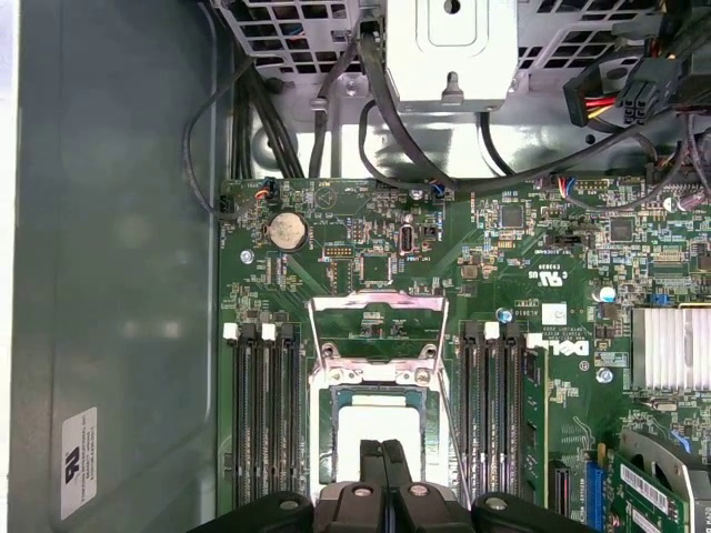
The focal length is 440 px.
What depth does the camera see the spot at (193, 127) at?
Approx. 22.0 cm
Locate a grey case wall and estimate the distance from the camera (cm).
(112, 279), 15.5 cm
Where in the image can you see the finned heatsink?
(669, 348)
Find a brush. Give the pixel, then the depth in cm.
Brush not visible
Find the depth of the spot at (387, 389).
Approx. 23.6 cm
